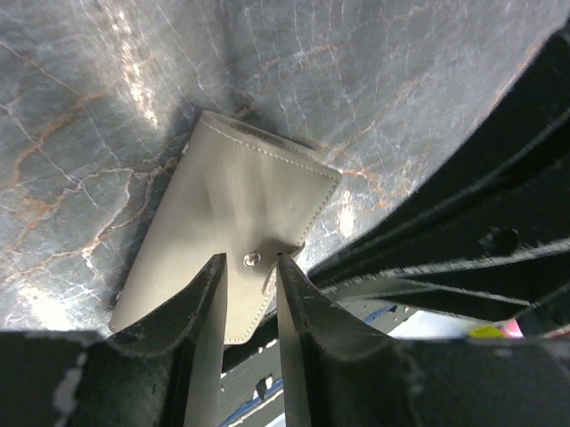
How far does the surface at (x=31, y=282) sit from the surface at (x=150, y=94)?
Answer: 3.4 in
How far away does the surface at (x=491, y=126) sit from the point where this was shot?
Answer: 4.8 in
At what distance from the camera does the surface at (x=31, y=282) appear?
Answer: 5.5 in
How far is the surface at (x=505, y=101) to the surface at (x=188, y=118)?
Answer: 4.2 in
